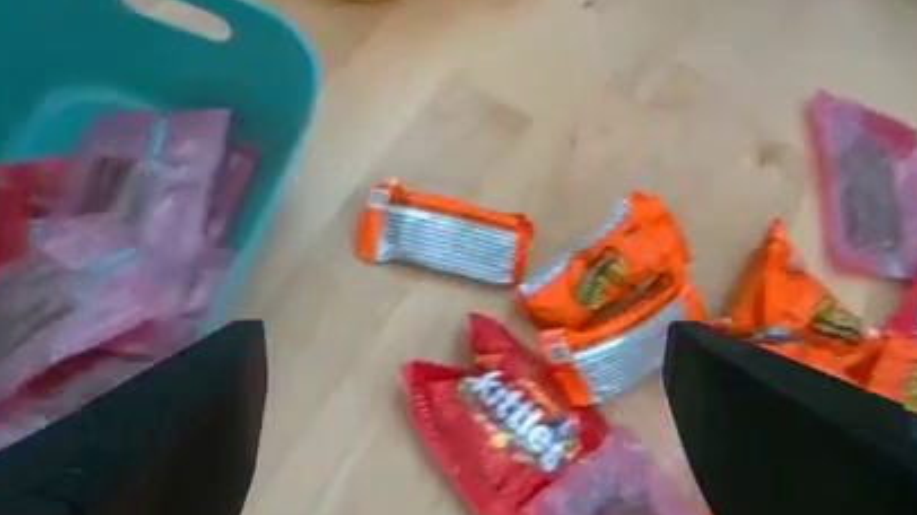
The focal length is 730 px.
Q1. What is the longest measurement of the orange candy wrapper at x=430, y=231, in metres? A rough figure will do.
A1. 0.08m

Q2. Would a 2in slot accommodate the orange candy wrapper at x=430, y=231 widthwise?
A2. Yes

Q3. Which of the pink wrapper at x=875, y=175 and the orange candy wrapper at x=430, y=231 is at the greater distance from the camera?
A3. The pink wrapper

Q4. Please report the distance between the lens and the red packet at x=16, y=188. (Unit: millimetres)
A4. 302mm

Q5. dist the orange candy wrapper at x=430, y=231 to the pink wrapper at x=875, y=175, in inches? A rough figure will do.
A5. 10in

